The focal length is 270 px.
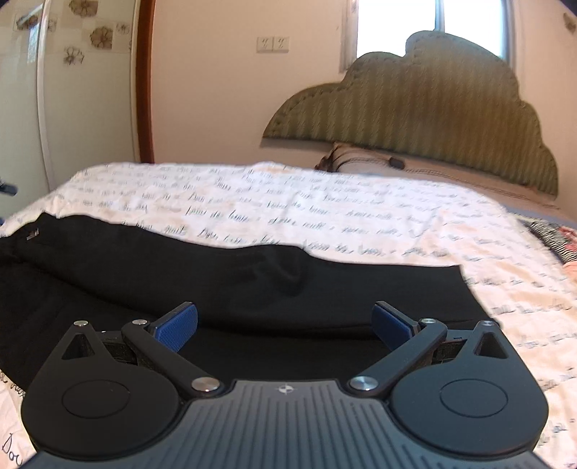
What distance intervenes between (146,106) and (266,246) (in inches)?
60.29

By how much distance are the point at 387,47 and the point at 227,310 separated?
60.35 inches

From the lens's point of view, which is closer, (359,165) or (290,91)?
(359,165)

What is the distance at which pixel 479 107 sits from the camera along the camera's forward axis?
109.3 cm

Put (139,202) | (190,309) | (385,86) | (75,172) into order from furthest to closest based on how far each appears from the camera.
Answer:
1. (385,86)
2. (75,172)
3. (139,202)
4. (190,309)

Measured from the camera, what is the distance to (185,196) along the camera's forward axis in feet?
1.772

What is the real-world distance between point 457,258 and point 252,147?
129.0cm

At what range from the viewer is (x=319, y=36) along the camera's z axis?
1099 mm

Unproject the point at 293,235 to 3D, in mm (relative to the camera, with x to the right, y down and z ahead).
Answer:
(9, -13, 429)

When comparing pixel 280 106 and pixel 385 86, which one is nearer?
pixel 385 86

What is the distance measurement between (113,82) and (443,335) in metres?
1.645

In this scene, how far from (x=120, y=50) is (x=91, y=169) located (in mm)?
917

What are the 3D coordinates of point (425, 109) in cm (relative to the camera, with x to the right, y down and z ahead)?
(73.3, -71.4, 116.8)

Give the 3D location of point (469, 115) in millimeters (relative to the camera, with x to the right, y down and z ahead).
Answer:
(1021, -719, 1130)

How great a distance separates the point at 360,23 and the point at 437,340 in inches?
62.94

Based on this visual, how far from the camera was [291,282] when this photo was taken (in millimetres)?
300

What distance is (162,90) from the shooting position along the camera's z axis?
4.274ft

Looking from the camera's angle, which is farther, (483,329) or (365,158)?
(365,158)

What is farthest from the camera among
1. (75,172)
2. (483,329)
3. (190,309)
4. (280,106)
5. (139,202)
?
(280,106)

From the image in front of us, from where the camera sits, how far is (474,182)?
117.8cm

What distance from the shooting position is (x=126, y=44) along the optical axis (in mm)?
1003

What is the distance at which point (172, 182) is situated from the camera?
61.1 cm

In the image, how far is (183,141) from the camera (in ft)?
4.816
